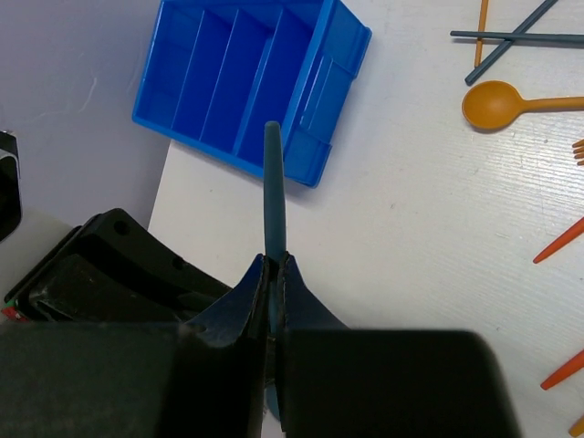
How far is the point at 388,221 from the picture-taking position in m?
0.369

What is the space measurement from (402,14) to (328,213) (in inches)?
8.94

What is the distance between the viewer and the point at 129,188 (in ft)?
2.175

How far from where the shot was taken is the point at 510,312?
292mm

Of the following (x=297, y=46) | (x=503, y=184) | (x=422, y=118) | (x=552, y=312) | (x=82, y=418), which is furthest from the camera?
(x=297, y=46)

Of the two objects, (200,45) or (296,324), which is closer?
(296,324)

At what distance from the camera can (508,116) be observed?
0.299 meters

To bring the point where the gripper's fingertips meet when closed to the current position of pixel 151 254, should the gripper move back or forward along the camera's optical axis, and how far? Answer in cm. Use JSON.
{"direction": "forward", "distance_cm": 2.3}

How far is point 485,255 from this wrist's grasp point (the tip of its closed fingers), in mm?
235

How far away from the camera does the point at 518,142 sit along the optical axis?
0.298m

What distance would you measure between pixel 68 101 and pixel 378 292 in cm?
54.0

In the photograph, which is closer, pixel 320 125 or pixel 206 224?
pixel 320 125

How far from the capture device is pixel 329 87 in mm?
376

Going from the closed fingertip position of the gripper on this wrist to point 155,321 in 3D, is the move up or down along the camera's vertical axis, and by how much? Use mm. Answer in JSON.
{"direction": "down", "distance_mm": 26}

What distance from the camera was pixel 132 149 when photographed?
2.109 feet

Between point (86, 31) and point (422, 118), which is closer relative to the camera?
point (422, 118)

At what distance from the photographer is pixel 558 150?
0.919 feet

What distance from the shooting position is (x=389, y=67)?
381 millimetres

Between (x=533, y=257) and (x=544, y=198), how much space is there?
0.048 metres

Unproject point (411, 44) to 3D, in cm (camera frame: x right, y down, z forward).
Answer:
(12.4, -18.7, 36.7)

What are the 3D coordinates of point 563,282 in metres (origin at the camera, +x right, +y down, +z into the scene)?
(0.208, 0.045, 0.271)

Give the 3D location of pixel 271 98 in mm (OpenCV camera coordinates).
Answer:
(-26, -155, 439)

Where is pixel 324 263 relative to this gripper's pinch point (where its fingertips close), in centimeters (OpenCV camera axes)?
(4.3, 2.8, 26.5)

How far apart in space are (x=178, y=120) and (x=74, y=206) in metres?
0.248

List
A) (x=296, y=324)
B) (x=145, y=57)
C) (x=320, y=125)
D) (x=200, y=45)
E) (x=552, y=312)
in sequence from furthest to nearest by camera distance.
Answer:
(x=145, y=57) → (x=200, y=45) → (x=320, y=125) → (x=552, y=312) → (x=296, y=324)

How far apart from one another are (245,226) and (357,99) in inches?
8.83

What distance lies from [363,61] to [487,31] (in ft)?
0.417
